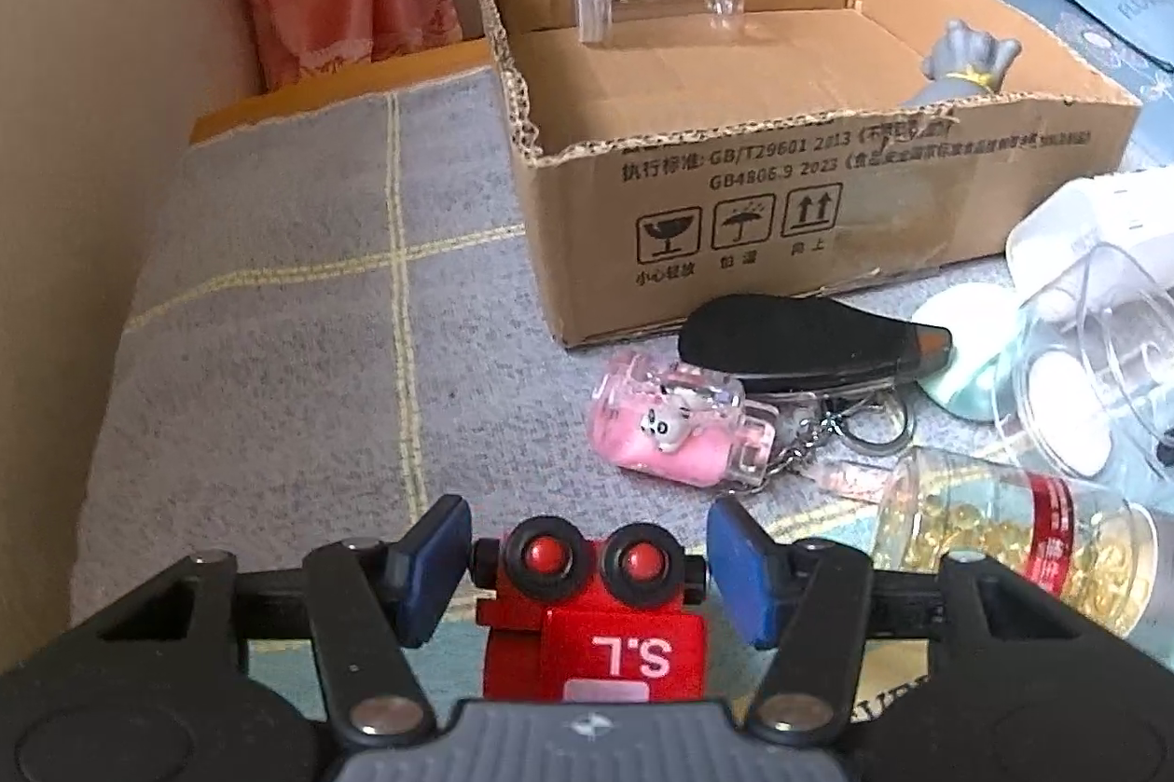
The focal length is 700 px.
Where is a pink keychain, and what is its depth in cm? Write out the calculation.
Position in the image: (689, 425)
Edge pixels: (592, 399), (772, 446)
Size in pixels = √((772 − 592)² + (446 − 399)²) = 186 px
Real size ≈ 5.1 cm
Depth = focal length × real size / size in pixels = 700 × 5.1 / 186 = 19.2 cm
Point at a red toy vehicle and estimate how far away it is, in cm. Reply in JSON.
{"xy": [586, 618], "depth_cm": 12.7}
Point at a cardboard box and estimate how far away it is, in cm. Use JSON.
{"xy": [683, 168], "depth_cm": 18.5}
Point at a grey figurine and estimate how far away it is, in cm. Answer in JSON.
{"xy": [969, 62], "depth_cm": 23.7}
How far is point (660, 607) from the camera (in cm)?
13.0
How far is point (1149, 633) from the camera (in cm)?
12.3
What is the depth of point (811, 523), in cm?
18.6
